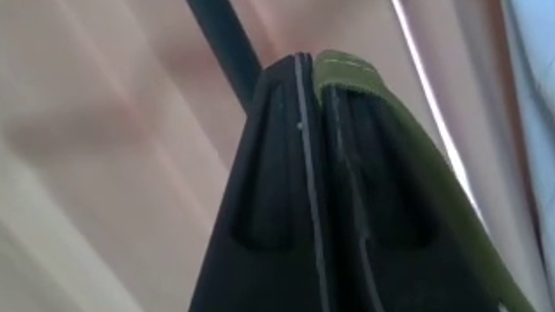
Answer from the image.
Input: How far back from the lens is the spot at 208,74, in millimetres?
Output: Approximately 479mm
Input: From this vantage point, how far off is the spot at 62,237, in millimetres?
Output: Approximately 539mm
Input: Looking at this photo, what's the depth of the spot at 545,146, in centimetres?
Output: Approximately 58.1cm
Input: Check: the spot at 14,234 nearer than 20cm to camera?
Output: No
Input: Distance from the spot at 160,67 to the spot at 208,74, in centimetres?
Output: Approximately 4.0cm
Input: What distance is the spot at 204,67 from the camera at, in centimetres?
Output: Approximately 47.5cm
